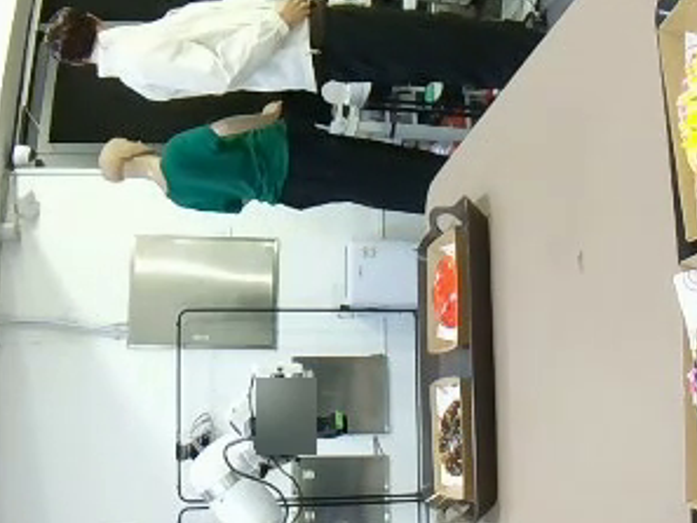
<question>Along the viewing direction, how far away is the surface at 12,172?</question>
<answer>The depth at the surface at 12,172 is 454 centimeters.</answer>
<question>quick q: the surface at 362,345 under 200 centimeters from the cam? Answer yes or no.</question>
<answer>no</answer>
<question>what is distance of the surface at 449,474 to the camera</question>
<answer>The camera sees the surface at 449,474 at a depth of 101 centimeters.</answer>
<question>Between the surface at 19,188 and the surface at 400,50, what's closest to the camera?</question>
<answer>Between the surface at 19,188 and the surface at 400,50, the one closer to the camera is the surface at 400,50.</answer>
<question>Give me the range from the camera to the surface at 139,212.</question>
<answer>The surface at 139,212 appears at a camera distance of 454 centimeters.</answer>
<question>what's the real distance the surface at 362,345 to the surface at 400,50</question>
<answer>The surface at 400,50 lies at a distance from the surface at 362,345 of about 224 centimeters.</answer>
<question>Find the distance between the surface at 12,172 and the surface at 19,188.</question>
<answer>The surface at 12,172 and the surface at 19,188 are 12 centimeters apart.</answer>
<question>In this picture, how far from the camera is the surface at 339,120?</question>
<answer>The surface at 339,120 appears at a camera distance of 333 centimeters.</answer>
